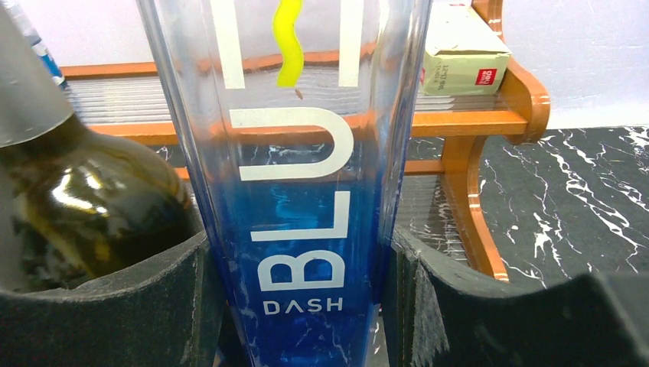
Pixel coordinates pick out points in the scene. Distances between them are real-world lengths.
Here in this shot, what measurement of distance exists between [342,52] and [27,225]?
0.11 m

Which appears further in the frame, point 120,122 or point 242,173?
point 120,122

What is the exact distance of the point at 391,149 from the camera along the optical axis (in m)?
0.09

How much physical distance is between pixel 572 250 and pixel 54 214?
39.3cm

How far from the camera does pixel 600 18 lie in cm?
41.6

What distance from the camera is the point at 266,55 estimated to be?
71mm

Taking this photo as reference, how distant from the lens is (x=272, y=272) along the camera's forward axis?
0.10 metres

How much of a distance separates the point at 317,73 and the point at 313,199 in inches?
1.34

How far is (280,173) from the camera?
3.41 inches

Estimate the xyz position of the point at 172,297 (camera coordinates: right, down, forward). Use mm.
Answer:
(-38, 28, 82)

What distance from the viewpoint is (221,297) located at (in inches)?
4.72

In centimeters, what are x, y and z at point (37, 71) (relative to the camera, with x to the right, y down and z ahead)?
(-8.5, -3.4, 9.7)

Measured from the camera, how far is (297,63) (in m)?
0.07

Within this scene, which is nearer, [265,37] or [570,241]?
[265,37]

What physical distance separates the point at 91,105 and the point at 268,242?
0.27 metres

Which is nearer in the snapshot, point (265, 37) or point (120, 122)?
point (265, 37)

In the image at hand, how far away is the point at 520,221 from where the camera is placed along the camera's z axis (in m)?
0.35
